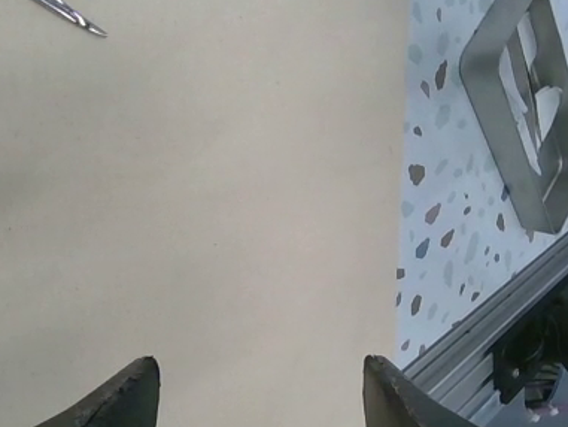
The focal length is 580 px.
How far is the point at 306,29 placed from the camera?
0.31 m

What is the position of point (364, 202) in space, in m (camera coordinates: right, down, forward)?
(0.050, -0.006, 0.364)

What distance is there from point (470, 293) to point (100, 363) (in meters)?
0.33

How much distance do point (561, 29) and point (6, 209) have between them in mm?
484

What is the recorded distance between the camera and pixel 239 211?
0.30 metres

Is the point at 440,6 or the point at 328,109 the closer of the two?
the point at 328,109

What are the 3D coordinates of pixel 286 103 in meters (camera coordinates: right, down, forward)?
(0.002, -0.057, 0.310)

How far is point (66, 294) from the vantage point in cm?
24.2

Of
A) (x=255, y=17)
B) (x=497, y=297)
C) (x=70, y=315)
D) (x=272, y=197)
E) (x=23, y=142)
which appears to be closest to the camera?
(x=23, y=142)

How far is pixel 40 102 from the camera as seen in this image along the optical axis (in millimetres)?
226

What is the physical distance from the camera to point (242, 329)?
0.31m

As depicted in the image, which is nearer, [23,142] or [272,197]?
[23,142]

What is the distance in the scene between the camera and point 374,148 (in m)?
0.36

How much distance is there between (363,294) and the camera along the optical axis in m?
0.38

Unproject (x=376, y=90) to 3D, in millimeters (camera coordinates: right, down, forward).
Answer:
(56, -73, 357)

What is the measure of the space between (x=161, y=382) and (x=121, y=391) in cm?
17.6

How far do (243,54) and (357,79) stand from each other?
83 millimetres

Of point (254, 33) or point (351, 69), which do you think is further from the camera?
point (351, 69)

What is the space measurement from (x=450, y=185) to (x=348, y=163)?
4.80 inches

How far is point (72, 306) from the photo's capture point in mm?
244

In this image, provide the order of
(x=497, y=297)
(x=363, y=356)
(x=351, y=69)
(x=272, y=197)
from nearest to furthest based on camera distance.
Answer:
(x=272, y=197) < (x=351, y=69) < (x=363, y=356) < (x=497, y=297)

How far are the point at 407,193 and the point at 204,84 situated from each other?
0.18 m

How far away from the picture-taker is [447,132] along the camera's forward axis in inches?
16.55
